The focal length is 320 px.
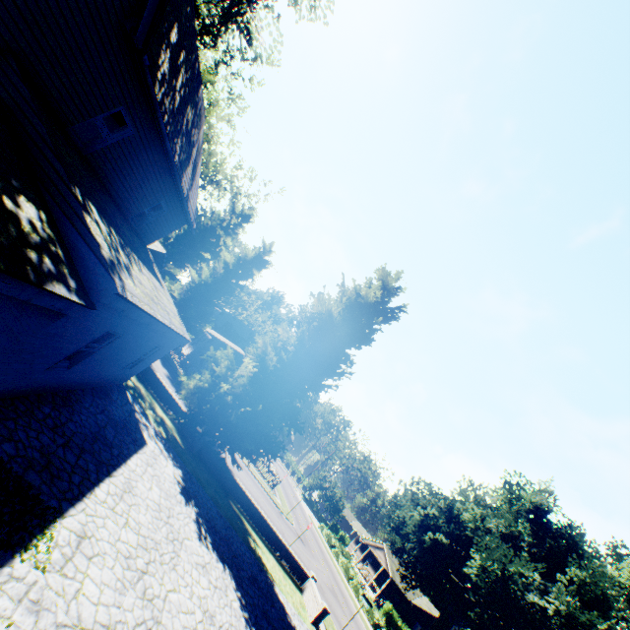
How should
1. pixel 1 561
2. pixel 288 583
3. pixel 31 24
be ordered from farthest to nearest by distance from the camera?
pixel 288 583 → pixel 31 24 → pixel 1 561

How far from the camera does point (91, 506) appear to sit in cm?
715

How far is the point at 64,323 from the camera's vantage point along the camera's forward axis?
579cm

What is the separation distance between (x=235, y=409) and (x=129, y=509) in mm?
7322

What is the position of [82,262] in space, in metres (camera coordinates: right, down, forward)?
(-4.28, -0.97, 5.79)

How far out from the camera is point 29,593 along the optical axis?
186 inches

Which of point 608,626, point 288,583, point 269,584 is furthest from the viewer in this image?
point 608,626

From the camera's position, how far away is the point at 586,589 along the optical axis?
1049 inches

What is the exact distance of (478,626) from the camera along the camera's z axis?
27.6m

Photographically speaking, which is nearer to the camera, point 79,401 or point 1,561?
point 1,561

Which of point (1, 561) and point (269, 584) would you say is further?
point (269, 584)

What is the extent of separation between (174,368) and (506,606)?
35344mm

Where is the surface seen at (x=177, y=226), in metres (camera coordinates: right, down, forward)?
(-7.00, -4.49, 16.05)

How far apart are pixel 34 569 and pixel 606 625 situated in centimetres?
3818

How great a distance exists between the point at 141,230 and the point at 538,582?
41.5 meters

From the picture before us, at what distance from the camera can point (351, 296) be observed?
19938mm

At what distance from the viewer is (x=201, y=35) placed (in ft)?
60.8

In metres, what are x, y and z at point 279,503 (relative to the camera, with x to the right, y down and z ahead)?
(-3.52, 18.48, 30.88)

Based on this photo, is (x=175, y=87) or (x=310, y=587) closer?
(x=175, y=87)

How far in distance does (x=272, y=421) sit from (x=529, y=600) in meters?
27.1

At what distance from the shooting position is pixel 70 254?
577cm

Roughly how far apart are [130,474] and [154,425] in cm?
508

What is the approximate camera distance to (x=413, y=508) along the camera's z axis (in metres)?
37.1
